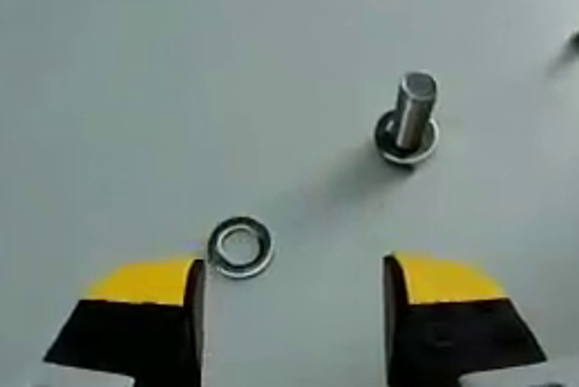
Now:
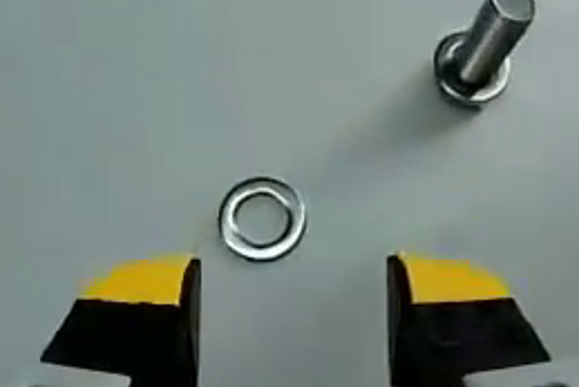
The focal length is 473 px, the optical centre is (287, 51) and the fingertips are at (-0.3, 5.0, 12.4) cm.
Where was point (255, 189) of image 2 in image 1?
[236, 226]
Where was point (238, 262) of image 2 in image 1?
[224, 279]
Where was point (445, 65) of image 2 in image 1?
[384, 136]
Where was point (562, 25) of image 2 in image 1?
[499, 99]
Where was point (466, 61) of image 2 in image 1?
[397, 132]
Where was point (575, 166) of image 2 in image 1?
[499, 214]
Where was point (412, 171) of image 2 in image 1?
[357, 216]
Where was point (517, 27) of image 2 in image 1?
[425, 105]
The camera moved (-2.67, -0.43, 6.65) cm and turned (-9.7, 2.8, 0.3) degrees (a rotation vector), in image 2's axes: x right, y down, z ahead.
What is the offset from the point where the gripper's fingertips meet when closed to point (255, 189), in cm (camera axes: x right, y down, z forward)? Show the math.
Match in image 1: (236, 226)
Lens distortion: too large to triangulate
Depth ≈ 19.5 cm
Right of the camera ≈ -1.3 cm
Down from the camera ≈ 5.9 cm
Offset = (right, down, depth) - fingertips = (-1.3, 5.9, 19.5) - (-0.3, 5.0, 12.4) = (-1.0, 0.9, 7.1) cm
Is that point where the fingertips would close? no
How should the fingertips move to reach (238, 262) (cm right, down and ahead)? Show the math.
Match in image 1: (224, 279)
Lens distortion: too large to triangulate
Depth ≈ 18.1 cm
Right of the camera ≈ -2.0 cm
Down from the camera ≈ 8.7 cm
Offset = (right, down, depth) - fingertips = (-2.0, 8.7, 18.1) - (-0.3, 5.0, 12.4) = (-1.7, 3.7, 5.7) cm
Is that point where the fingertips would close? no
